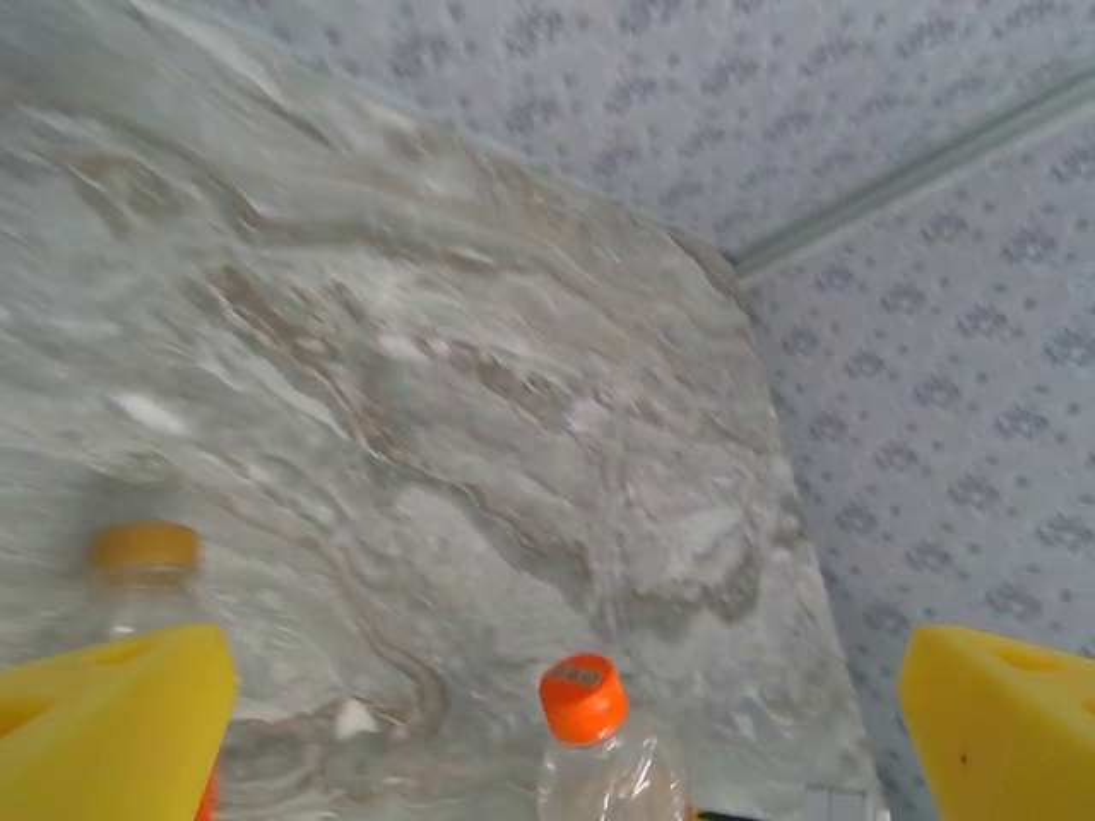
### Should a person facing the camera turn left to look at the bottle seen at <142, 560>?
No

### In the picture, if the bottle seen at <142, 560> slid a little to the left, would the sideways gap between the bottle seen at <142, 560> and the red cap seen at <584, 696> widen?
Yes

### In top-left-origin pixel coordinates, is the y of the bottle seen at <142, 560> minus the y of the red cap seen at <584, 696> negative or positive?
Negative

